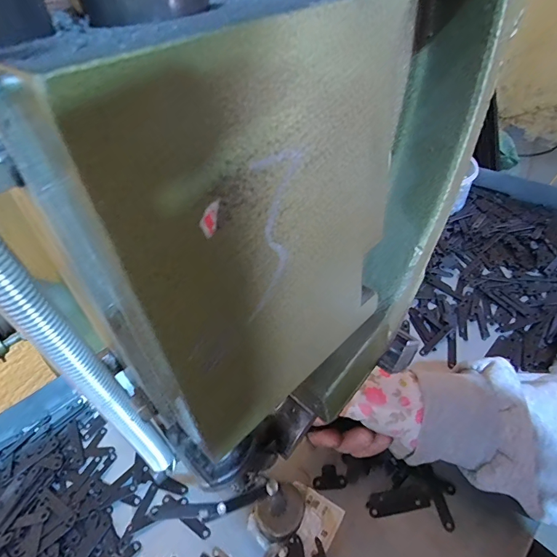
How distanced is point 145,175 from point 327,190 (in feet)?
0.178

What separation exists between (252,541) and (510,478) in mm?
201

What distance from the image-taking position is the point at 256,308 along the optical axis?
0.108 metres

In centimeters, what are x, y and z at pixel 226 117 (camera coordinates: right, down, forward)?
(-1.0, -3.1, 7.4)

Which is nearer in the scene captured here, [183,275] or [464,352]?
[183,275]

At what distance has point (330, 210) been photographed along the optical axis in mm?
112

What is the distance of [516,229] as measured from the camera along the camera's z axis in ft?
1.840

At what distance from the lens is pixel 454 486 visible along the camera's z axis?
0.325 m

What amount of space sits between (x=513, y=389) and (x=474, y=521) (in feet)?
0.384

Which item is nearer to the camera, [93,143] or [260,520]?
[93,143]

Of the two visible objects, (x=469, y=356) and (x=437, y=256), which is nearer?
(x=469, y=356)

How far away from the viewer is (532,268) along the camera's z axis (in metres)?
0.501

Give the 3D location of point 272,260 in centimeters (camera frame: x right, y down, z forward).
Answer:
(-0.2, -0.5, 10.3)

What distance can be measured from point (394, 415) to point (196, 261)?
24.3 centimetres

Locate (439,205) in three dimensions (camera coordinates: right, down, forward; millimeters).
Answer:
(72, -33, 169)

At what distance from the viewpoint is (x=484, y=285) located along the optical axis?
487 millimetres

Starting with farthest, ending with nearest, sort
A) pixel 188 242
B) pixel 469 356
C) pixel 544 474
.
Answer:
pixel 469 356
pixel 544 474
pixel 188 242

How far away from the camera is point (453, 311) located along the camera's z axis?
461 mm

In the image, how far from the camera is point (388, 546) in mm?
307

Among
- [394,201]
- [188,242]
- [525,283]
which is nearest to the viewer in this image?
[188,242]

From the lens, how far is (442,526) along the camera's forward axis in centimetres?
30.9

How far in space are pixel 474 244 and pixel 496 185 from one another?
6.35 inches

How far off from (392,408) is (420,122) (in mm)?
200
